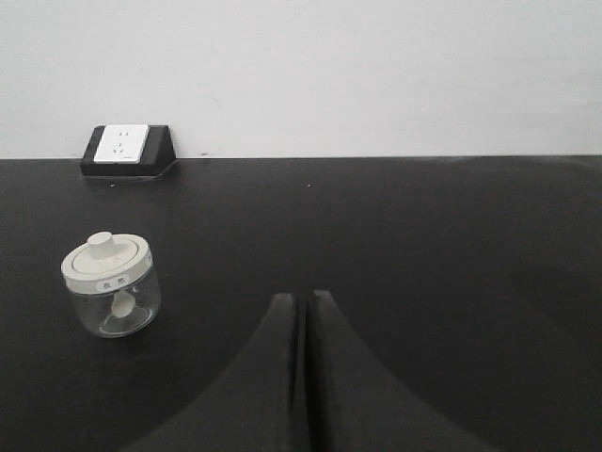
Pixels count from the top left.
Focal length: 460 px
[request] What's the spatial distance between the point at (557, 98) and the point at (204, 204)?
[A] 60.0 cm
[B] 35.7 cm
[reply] A
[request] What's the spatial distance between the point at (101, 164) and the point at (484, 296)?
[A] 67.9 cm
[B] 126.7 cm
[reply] A
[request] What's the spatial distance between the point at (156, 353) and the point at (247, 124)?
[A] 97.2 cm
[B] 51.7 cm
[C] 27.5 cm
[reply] B
